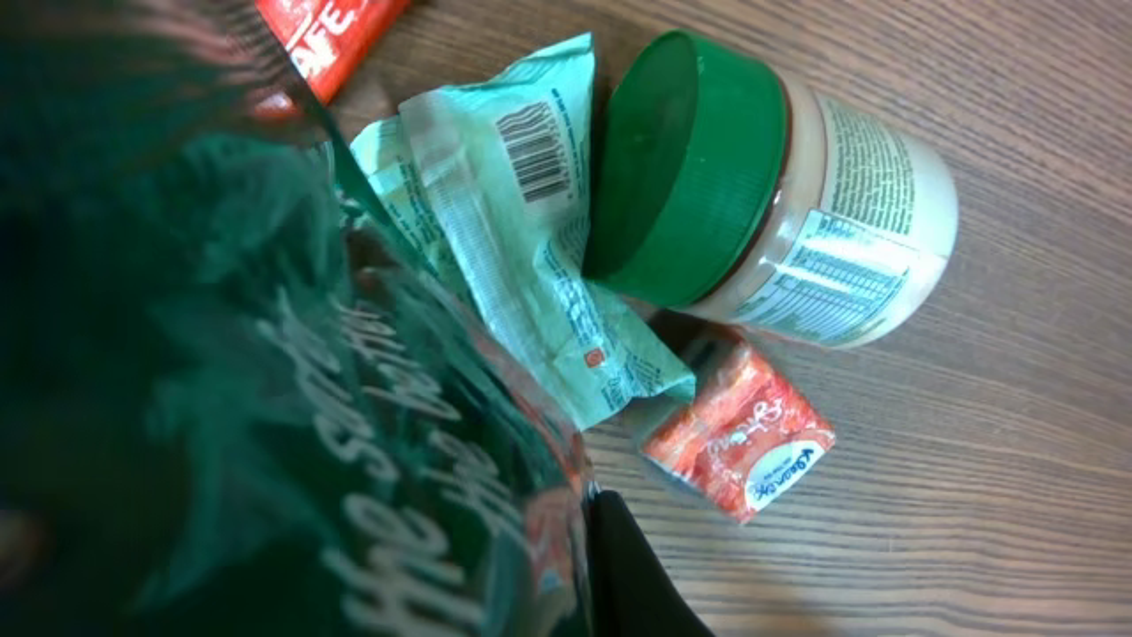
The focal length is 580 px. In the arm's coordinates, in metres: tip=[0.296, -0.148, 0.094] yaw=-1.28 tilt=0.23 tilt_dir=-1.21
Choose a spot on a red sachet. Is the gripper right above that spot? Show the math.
Red sachet: at (740, 430)
Where the gripper would land: (508, 345)
Error right in the image ≈ 0.087 m
Error up in the image ≈ -0.056 m
Image right, in the arm's axes = (cos(yaw), sin(yaw)) = (cos(-1.28), sin(-1.28)) = (0.287, -0.958)
Image up, in the arm's axes = (-sin(yaw), cos(yaw)) = (0.958, 0.287)
Move = error right × image right + error up × image up = 0.087 × (0.287, -0.958) + (-0.056) × (0.958, 0.287) = (-0.029, -0.099) m
Target = tip + move = (0.296, -0.148) + (-0.029, -0.099) = (0.267, -0.247) m
Length of the move = √((-0.029)² + (-0.099)²) = 0.103 m
Lined up (within 0.02 m)? 0.103 ≥ 0.02, so no
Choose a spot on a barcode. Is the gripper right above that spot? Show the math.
Barcode: at (535, 153)
Where the gripper would land: (508, 345)
Error right in the image ≈ 0.009 m
Error up in the image ≈ 0.048 m
Image right, in the arm's axes = (cos(yaw), sin(yaw)) = (cos(-1.28), sin(-1.28)) = (0.287, -0.958)
Image up, in the arm's axes = (-sin(yaw), cos(yaw)) = (0.958, 0.287)
Move = error right × image right + error up × image up = 0.009 × (0.287, -0.958) + 0.048 × (0.958, 0.287) = (0.049, 0.005) m
Target = tip + move = (0.296, -0.148) + (0.049, 0.005) = (0.345, -0.143) m
Length of the move = √(0.049² + 0.005²) = 0.049 m
Lined up (within 0.02 m)? 0.049 ≥ 0.02, so no
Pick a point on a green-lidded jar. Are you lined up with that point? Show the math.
Green-lidded jar: at (777, 195)
Where the gripper would land: (508, 345)
Error right in the image ≈ 0.057 m
Error up in the image ≈ 0.043 m
Image right, in the arm's axes = (cos(yaw), sin(yaw)) = (cos(-1.28), sin(-1.28)) = (0.287, -0.958)
Image up, in the arm's axes = (-sin(yaw), cos(yaw)) = (0.958, 0.287)
Move = error right × image right + error up × image up = 0.057 × (0.287, -0.958) + 0.043 × (0.958, 0.287) = (0.058, -0.042) m
Target = tip + move = (0.296, -0.148) + (0.058, -0.042) = (0.354, -0.190) m
Length of the move = √(0.058² + (-0.042)²) = 0.072 m
Lined up (within 0.02 m)? 0.072 ≥ 0.02, so no
